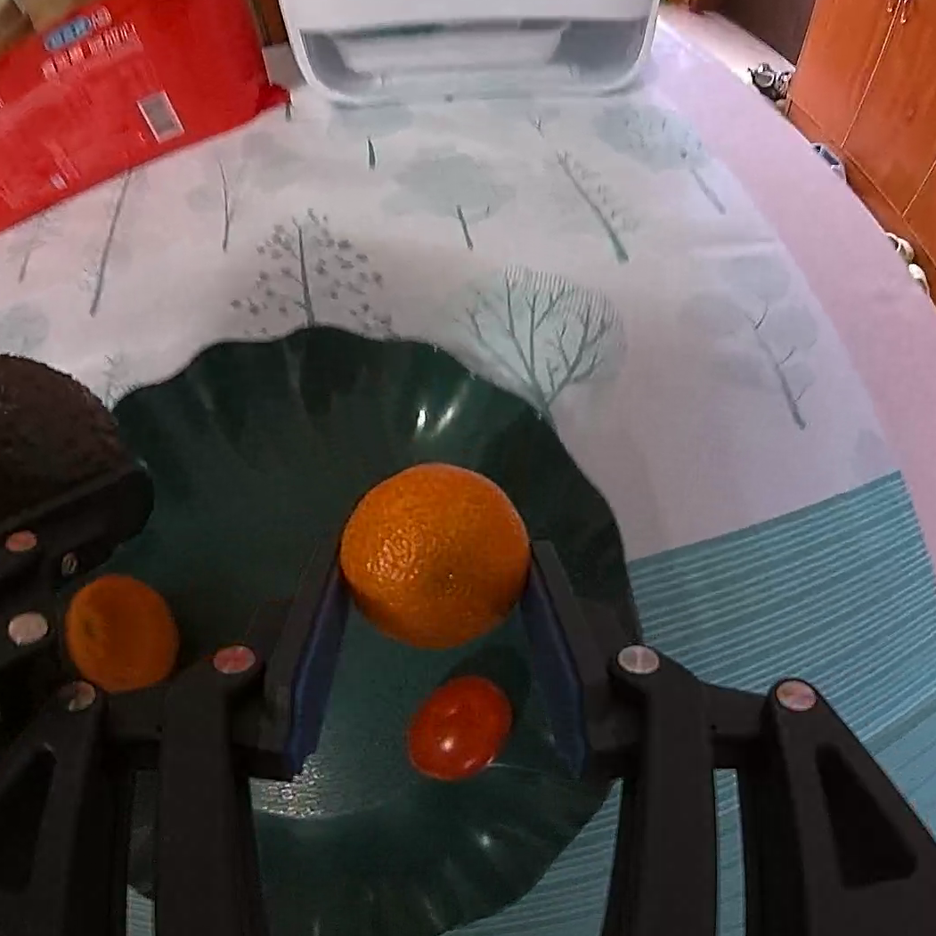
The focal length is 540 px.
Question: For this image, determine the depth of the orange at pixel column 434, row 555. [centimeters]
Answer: around 10.2 cm

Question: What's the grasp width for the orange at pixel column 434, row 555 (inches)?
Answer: around 1.5 in

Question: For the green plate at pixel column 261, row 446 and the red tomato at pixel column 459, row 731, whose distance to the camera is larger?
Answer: the green plate

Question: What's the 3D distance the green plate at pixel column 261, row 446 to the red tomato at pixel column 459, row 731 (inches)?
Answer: around 5.2 in

